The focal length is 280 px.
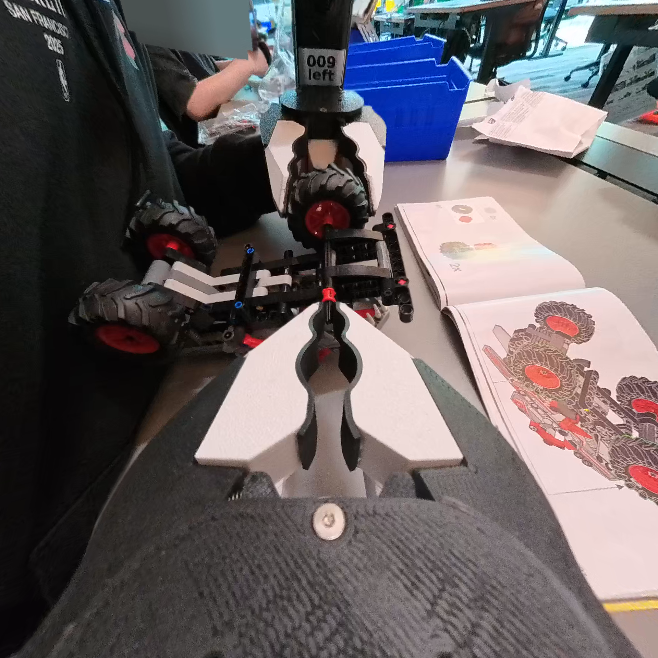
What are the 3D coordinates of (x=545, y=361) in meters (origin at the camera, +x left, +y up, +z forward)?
(-0.155, -0.023, 0.199)

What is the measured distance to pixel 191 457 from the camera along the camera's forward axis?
6.4cm

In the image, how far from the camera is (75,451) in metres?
0.158

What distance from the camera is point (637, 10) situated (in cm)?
121.3

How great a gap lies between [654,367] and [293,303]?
0.249 meters

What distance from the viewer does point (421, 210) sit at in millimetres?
358

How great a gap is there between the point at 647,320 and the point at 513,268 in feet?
0.339

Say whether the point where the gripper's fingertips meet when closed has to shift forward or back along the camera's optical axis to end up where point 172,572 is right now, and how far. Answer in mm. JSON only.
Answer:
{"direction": "back", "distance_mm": 109}

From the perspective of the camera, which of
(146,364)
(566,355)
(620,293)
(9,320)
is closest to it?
(9,320)

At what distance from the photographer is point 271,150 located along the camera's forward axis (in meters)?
0.203

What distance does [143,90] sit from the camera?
239mm

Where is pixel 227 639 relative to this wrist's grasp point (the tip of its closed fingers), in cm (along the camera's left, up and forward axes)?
(1.4, -5.7, -11.5)

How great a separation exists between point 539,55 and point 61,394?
6.337 meters

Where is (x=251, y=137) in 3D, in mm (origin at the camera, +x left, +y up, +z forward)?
(87, 215, 311)

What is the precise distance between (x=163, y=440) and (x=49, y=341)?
0.136 metres

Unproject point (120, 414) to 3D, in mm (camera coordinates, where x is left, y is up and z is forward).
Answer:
(139, -57, 184)

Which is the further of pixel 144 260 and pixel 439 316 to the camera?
pixel 439 316

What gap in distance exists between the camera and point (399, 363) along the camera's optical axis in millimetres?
92

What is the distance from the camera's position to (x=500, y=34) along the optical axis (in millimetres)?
2498

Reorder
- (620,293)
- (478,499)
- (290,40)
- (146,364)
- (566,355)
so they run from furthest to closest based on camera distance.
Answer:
1. (290,40)
2. (620,293)
3. (566,355)
4. (146,364)
5. (478,499)

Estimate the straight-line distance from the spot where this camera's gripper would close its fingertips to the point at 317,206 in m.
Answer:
0.065

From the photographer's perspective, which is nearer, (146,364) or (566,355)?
(146,364)

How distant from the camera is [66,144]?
163 millimetres

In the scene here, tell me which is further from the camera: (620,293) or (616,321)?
(620,293)

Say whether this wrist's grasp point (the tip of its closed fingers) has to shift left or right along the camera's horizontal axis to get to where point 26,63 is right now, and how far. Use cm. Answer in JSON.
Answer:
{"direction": "left", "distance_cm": 15.5}

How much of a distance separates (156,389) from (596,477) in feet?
0.974

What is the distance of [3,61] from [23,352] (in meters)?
0.139
